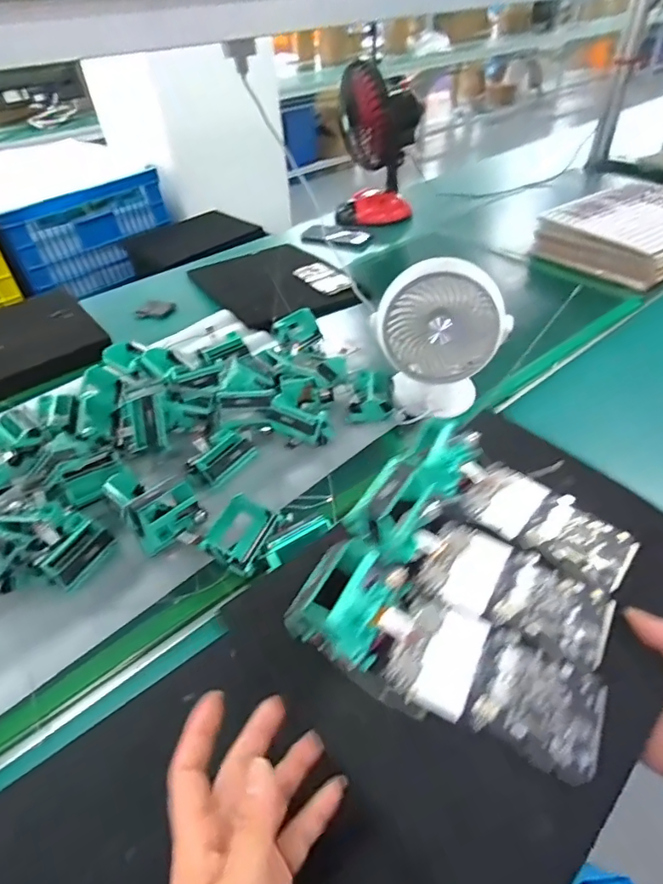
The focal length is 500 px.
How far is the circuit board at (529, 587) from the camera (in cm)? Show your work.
Opposite edges: (418, 544), (610, 631)
Real size ≈ 15.4 cm
Size in pixels = sqrt((610 - 418)^2 + (631 - 544)^2) = 211 px
Depth = focal length * real size / size in pixels = 500 * 15.4 / 211 = 36.5 cm
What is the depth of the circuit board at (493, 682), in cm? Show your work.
Opposite edges: (378, 625), (601, 737)
Real size ≈ 16.1 cm
Size in pixels = sqrt((601 - 378)^2 + (737 - 625)^2) = 250 px
Depth = focal length * real size / size in pixels = 500 * 16.1 / 250 = 32.2 cm
